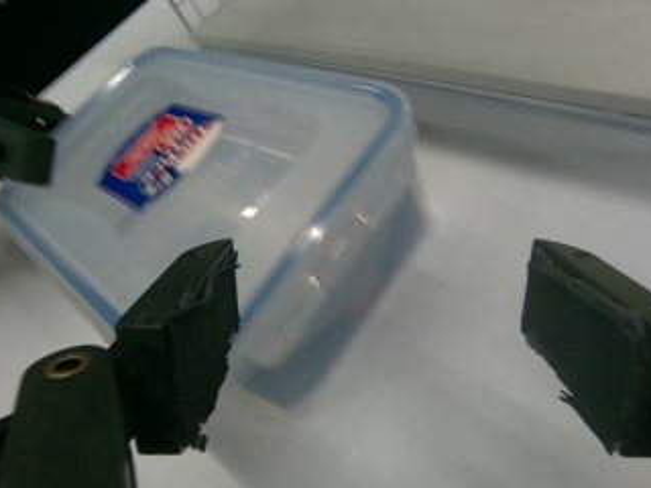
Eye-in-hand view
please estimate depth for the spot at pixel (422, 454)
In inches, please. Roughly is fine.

approximately 6 in

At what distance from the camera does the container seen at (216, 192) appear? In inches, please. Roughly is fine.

approximately 6 in

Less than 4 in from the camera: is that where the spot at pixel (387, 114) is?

no

